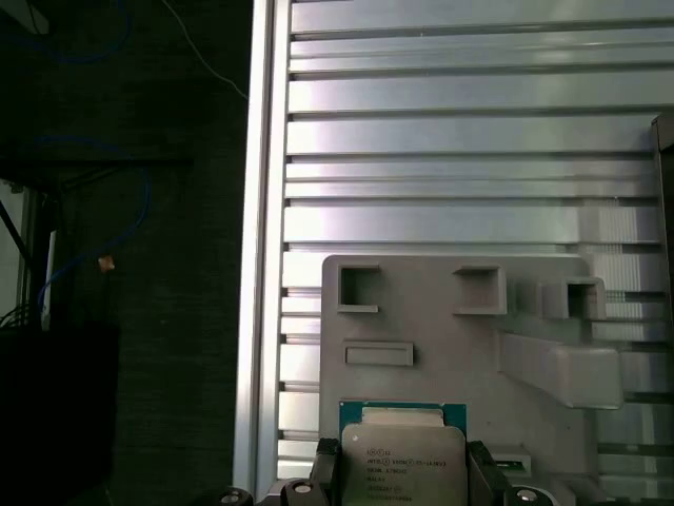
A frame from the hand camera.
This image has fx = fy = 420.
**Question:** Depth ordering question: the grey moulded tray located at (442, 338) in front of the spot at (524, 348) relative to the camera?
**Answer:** No.

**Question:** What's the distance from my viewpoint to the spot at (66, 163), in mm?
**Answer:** 1112

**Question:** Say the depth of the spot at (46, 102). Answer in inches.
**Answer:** 53.6

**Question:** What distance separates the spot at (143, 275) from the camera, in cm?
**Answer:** 126.8

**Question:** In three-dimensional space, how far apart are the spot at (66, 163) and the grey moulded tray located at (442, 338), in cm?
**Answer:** 116.8

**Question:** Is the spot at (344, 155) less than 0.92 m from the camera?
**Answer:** Yes.

